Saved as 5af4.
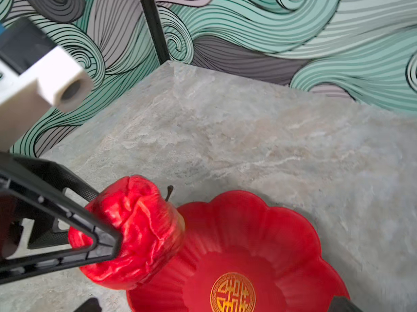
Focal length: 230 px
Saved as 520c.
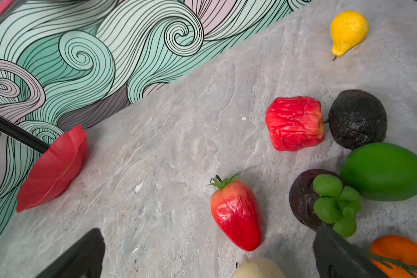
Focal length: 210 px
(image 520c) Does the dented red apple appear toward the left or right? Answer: right
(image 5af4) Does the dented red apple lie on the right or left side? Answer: left
